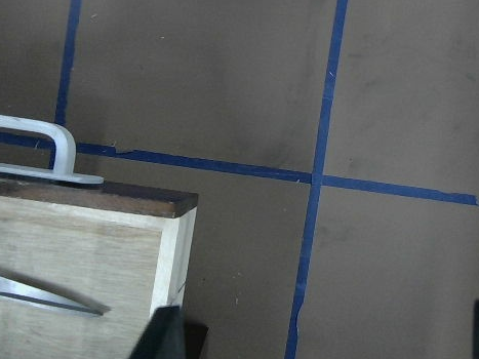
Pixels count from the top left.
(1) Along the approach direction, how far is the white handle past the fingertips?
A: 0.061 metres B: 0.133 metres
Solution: B: 0.133 metres
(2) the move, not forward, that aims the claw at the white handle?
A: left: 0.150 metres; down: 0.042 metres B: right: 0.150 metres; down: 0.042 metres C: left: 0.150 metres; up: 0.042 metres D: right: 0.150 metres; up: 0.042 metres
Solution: C: left: 0.150 metres; up: 0.042 metres
